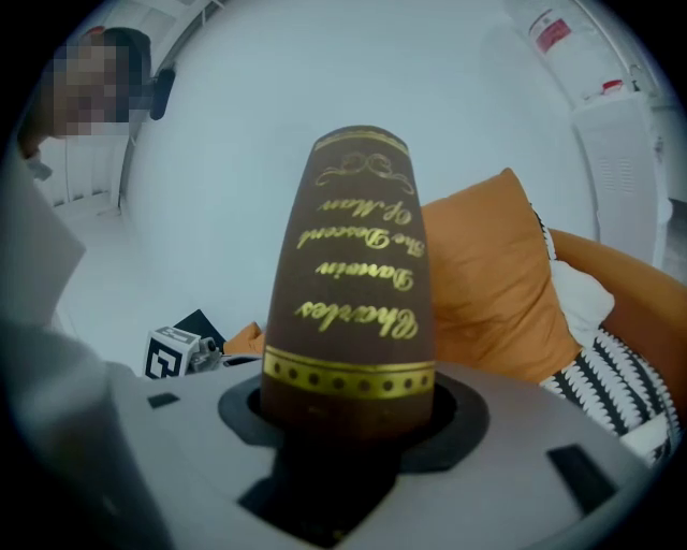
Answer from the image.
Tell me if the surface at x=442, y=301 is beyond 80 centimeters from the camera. No
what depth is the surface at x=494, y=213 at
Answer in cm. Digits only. 27
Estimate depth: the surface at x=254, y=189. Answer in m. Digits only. 0.52
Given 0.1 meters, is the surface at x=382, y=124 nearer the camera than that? No
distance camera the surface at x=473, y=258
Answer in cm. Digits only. 28
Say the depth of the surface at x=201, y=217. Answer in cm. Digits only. 62
